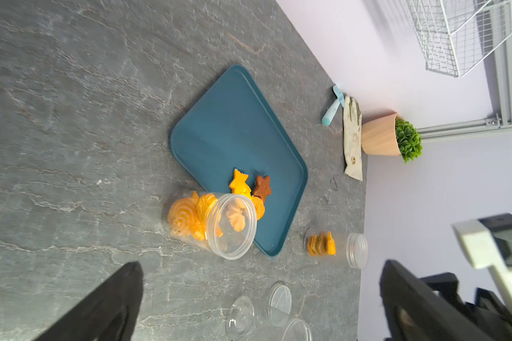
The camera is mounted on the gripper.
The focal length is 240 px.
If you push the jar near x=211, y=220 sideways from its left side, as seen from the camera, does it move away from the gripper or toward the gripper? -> Toward the gripper
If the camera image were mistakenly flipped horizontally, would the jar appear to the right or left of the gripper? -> Right
